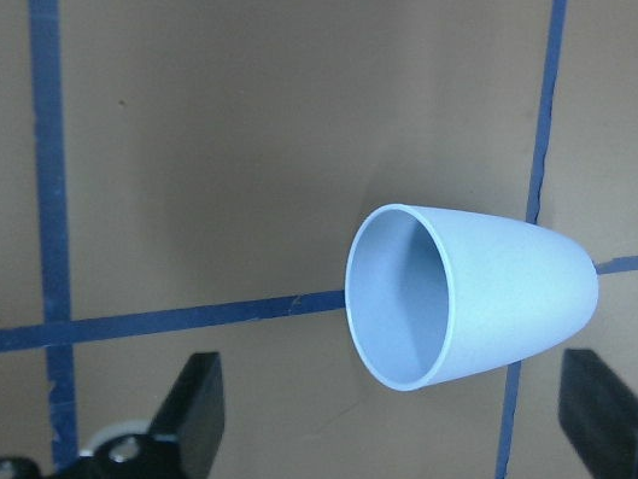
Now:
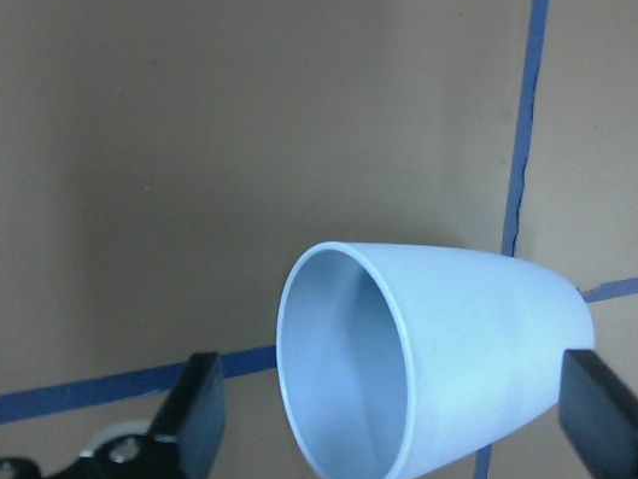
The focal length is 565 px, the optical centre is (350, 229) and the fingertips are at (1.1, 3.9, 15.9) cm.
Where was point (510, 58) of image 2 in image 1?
[532, 68]
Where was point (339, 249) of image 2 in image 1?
[400, 209]
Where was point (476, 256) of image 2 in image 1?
[507, 222]
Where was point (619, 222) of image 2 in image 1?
[628, 206]
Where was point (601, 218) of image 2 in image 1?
[612, 202]
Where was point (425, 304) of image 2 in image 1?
[466, 252]
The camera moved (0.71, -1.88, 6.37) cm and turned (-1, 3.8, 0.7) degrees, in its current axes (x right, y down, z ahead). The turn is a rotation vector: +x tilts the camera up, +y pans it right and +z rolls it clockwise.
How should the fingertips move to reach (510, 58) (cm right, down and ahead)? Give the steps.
In image 1: (532, 68)
Lens distortion: small
With the camera's turn undone = (532, 68) rotated by (1, -3.8, -0.7) degrees = (490, 58)
Parallax in x = 490 - 510 = -20 px
Pixels from centre = 490 - 350 = 140 px
Depth = (focal length · move right - pixels from centre · move ahead) / parallax = (565 · 0.71 - 140 · 6.37) / (-20) = (401.15 - 891.8) / (-20) = -490.65 / (-20) = 24.5 cm
Right of the camera = (x - centre x) · depth / focal length = (510 - 350) · 24.5 / 565 = 6.9 cm
Down from the camera = (y - centre y) · depth / focal length = (58 - 229) · 24.5 / 565 = -7.4 cm
Offset = (right, down, depth) - fingertips = (6.9, -7.4, 24.5) - (1.1, 3.9, 15.9) = (5.8, -11.3, 8.6) cm
Would the fingertips close on that exact spot? no
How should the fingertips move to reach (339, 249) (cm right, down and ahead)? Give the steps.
In image 1: (400, 209)
Lens distortion: small
With the camera's turn undone = (400, 209) rotated by (1, -3.8, -0.7) degrees = (362, 199)
Parallax in y = 199 - 249 = -50 px
Pixels from centre = 199 - 229 = -30 px
Depth = (focal length · move down - pixels from centre · move ahead) / parallax = (565 · (-1.88) - (-30) · 6.37) / (-50) = (-1062.2 - (-191.1)) / (-50) = -871.1 / (-50) = 17.4 cm
Right of the camera = (x - centre x) · depth / focal length = (339 - 350) · 17.4 / 565 = -0.3 cm
Down from the camera = (y - centre y) · depth / focal length = (249 - 229) · 17.4 / 565 = 0.6 cm
Offset = (right, down, depth) - fingertips = (-0.3, 0.6, 17.4) - (1.1, 3.9, 15.9) = (-1.4, -3.3, 1.5) cm
Would the fingertips close on that exact spot? no
